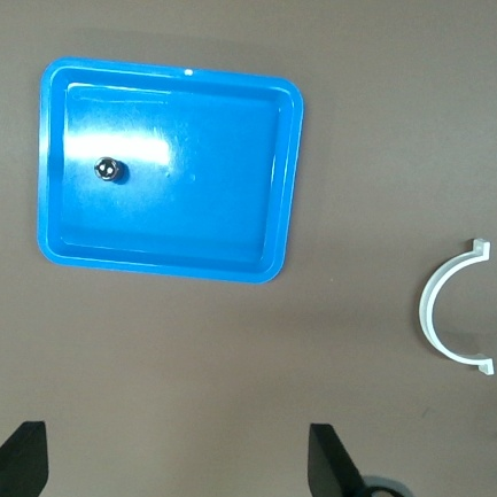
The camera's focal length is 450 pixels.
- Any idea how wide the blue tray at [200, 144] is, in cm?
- 33.2 cm
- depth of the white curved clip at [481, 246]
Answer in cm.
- 60.5 cm
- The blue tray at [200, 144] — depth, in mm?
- 596 mm
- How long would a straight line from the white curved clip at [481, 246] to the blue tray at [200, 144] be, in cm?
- 40.8 cm
